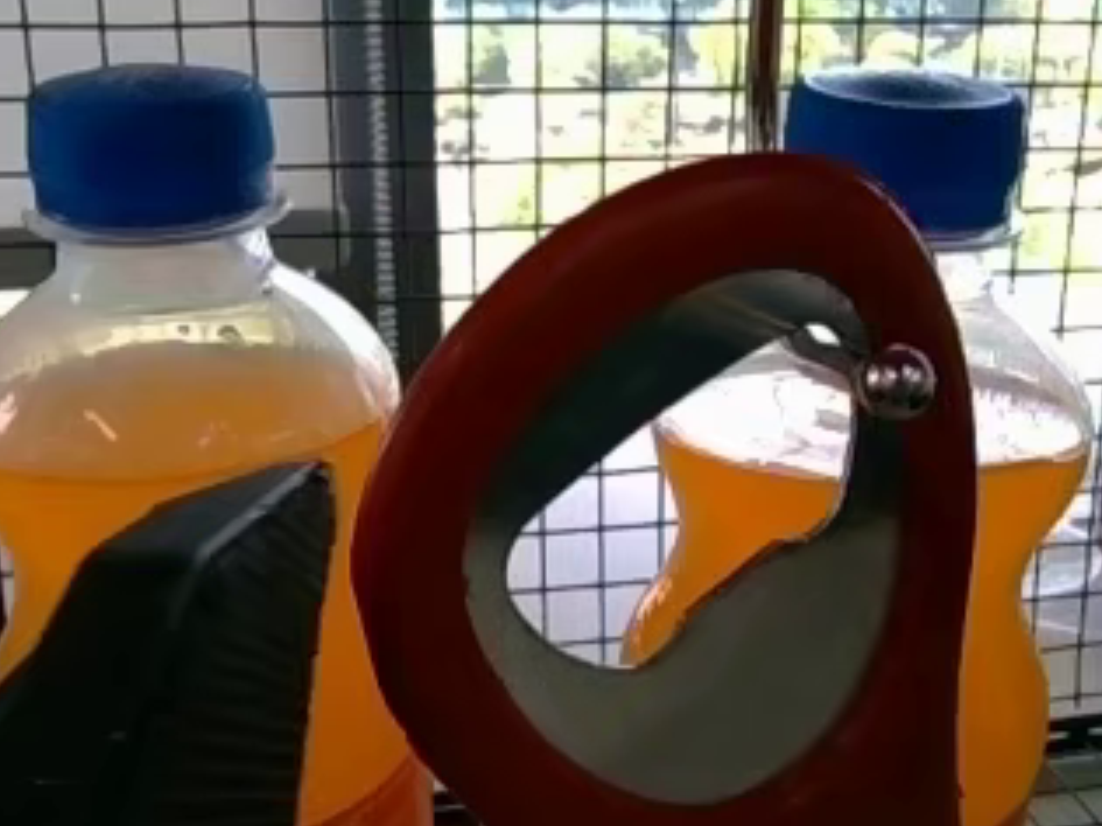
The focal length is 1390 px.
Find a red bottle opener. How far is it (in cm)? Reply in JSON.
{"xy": [753, 782], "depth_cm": 10.1}
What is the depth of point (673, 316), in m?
0.094
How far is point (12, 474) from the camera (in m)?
0.174
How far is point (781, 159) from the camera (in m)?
0.093
